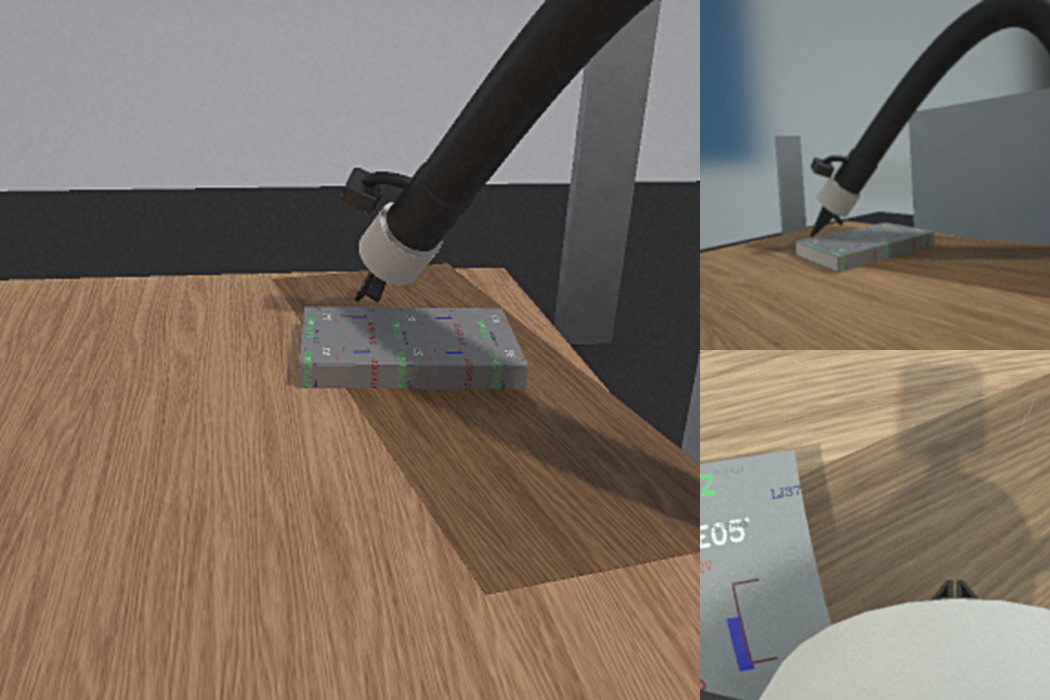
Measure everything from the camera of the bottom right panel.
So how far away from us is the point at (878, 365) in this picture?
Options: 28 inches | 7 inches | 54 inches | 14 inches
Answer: 7 inches
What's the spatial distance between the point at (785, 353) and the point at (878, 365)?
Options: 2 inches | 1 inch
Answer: 2 inches
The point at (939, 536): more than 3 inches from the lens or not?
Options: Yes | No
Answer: Yes
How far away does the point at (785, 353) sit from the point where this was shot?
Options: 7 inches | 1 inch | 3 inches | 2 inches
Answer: 7 inches
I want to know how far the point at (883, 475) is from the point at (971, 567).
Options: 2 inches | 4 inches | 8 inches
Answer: 2 inches
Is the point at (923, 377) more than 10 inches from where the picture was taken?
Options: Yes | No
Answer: No
